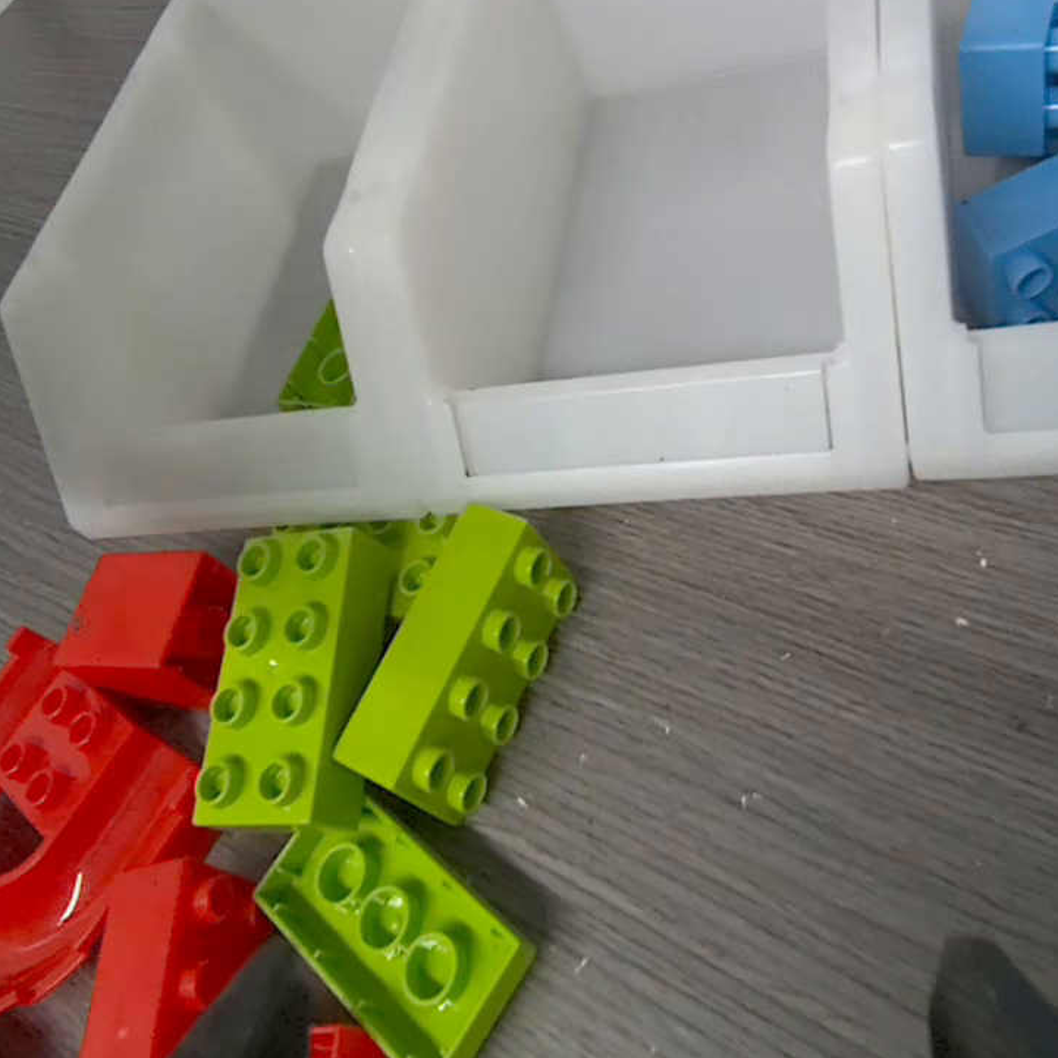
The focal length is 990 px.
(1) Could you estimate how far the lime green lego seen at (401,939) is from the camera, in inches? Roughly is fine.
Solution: It's about 8in away.
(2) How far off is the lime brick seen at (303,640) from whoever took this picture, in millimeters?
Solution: About 225mm from the camera.
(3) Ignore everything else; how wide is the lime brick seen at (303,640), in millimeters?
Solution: Close to 35mm.
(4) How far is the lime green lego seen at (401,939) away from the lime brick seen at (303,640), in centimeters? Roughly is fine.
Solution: Around 6cm, point to point.
